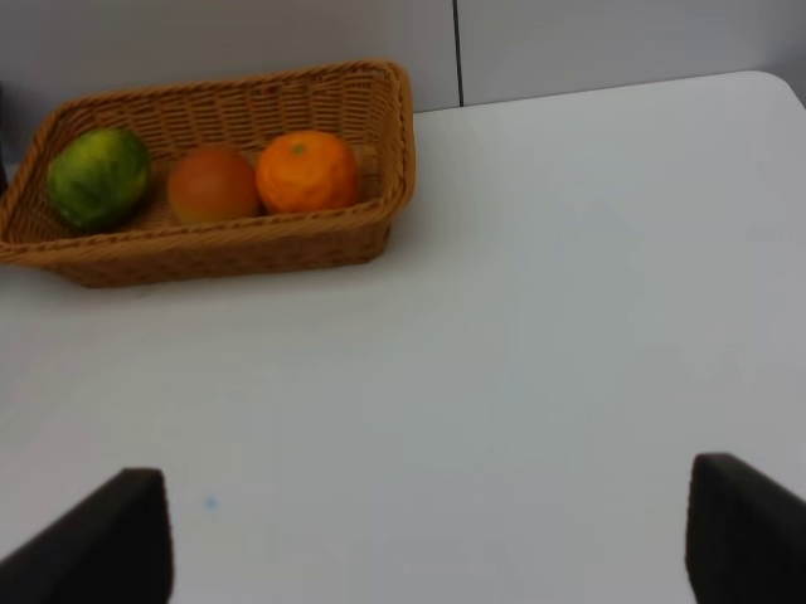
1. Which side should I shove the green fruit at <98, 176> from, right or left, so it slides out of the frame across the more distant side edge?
left
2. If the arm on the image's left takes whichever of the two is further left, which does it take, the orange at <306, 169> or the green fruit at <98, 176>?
the green fruit
